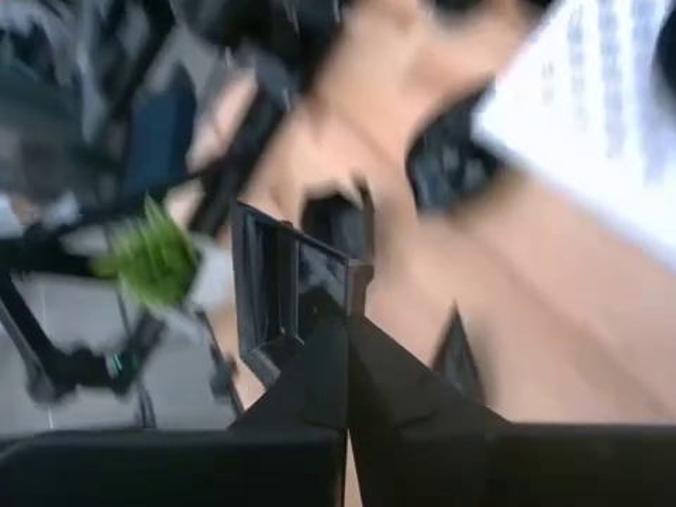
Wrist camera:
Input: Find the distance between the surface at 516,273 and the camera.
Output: 33 centimeters, roughly.
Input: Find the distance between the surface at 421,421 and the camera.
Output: 6 centimeters, roughly.
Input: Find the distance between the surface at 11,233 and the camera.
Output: 49 centimeters, roughly.
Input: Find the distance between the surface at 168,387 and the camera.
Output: 232 centimeters, roughly.
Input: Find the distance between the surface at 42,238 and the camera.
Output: 50 centimeters, roughly.
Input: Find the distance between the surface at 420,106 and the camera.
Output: 42 centimeters, roughly.
